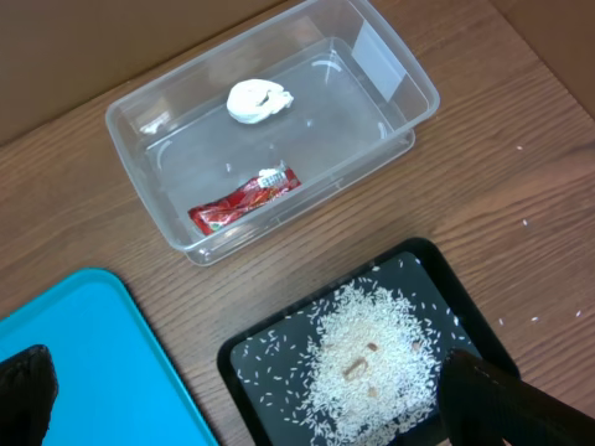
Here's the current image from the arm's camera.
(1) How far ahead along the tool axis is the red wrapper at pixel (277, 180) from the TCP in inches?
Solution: 15.6 inches forward.
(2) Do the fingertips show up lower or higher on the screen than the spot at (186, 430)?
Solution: In the shot, the fingertips appear higher than the spot at (186, 430).
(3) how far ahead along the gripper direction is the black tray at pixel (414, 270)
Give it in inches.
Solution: Roughly 13.1 inches ahead of the tips.
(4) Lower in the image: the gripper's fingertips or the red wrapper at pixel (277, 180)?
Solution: In the image, the gripper's fingertips appear lower than the red wrapper at pixel (277, 180).
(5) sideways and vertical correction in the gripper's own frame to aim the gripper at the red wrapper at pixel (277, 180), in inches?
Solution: Shift 1.5 inches right and 3.5 inches down.
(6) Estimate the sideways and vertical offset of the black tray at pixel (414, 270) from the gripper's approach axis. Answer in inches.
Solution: Move 7.8 inches right and 7.0 inches down.
